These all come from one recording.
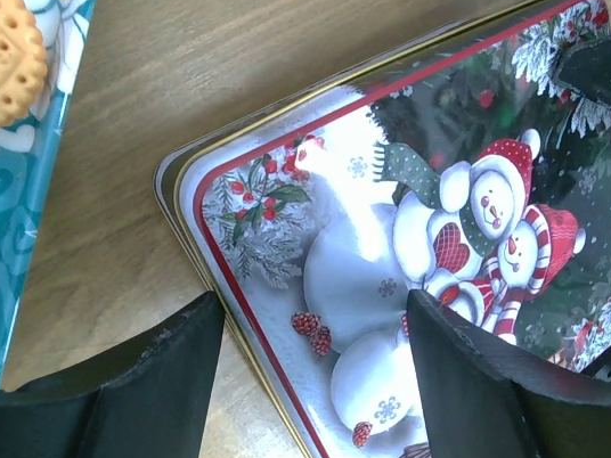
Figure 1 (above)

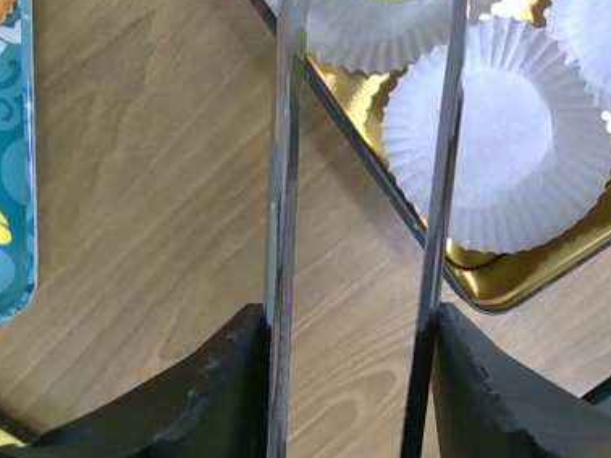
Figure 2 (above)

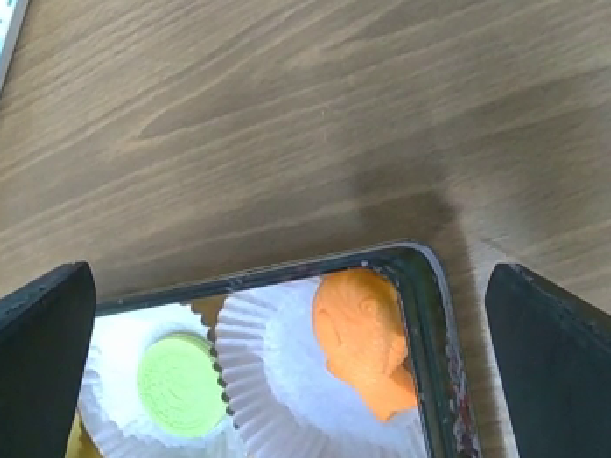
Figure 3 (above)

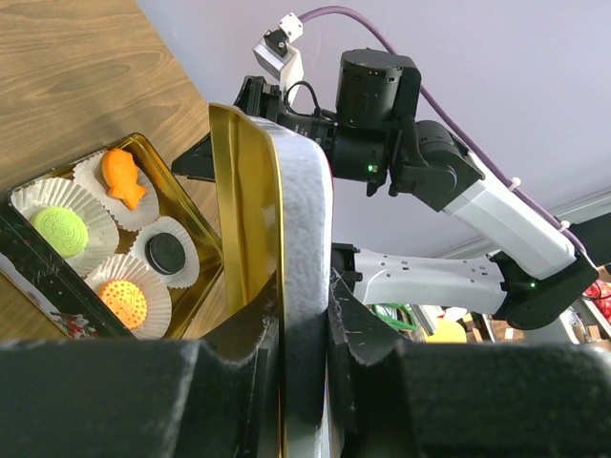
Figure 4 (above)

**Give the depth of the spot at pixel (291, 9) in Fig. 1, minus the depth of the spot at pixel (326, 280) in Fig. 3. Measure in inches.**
-1.9

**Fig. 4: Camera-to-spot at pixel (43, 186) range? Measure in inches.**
11.7

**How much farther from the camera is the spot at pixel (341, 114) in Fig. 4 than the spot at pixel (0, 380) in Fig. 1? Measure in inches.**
7.9

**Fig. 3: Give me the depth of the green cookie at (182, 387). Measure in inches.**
10.9

